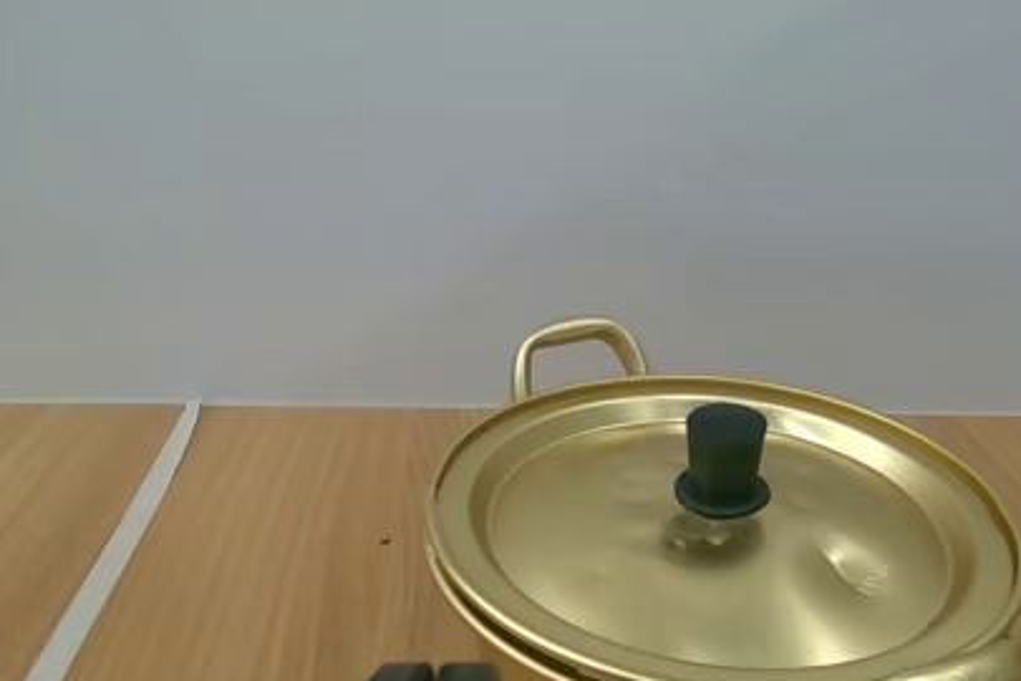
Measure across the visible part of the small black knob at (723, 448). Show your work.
Physical size ≈ 3.2 cm
Opposite edges: (723, 404), (723, 518)
Size in the image = 518 - 404 = 114 px
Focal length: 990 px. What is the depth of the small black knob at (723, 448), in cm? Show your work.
Distance = focal length · physical size / size in the image = 990 · 3.2 / 114 = 27.8 cm
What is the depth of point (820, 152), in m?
0.436
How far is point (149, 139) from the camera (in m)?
0.428
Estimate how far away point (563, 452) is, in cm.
32.8
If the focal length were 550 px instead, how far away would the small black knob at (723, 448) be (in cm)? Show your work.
Distance = focal length · physical size / size in the image = 550 · 3.2 / 114 = 15.4 cm
